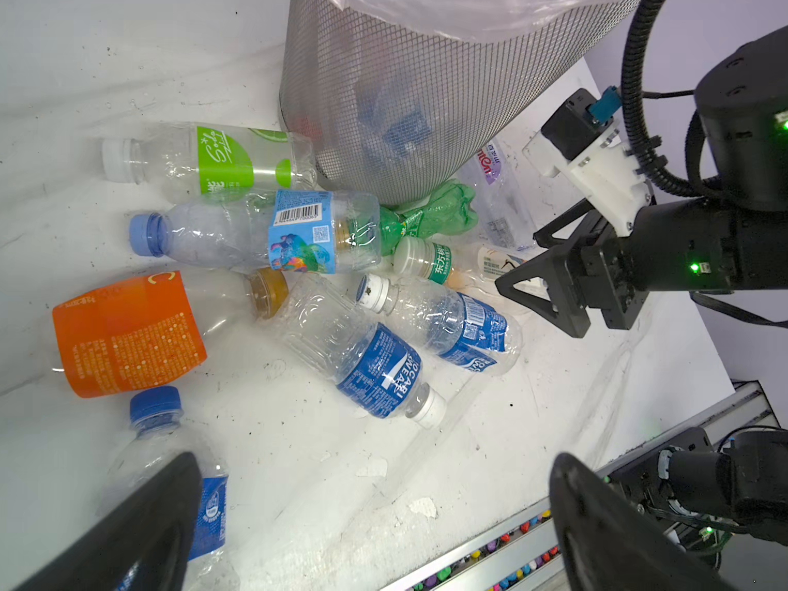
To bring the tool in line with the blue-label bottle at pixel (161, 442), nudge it left.
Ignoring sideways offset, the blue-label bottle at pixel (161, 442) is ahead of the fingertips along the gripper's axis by 11.5 cm.
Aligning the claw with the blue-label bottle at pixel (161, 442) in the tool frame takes 15.4 cm to the left and 12.5 cm down.
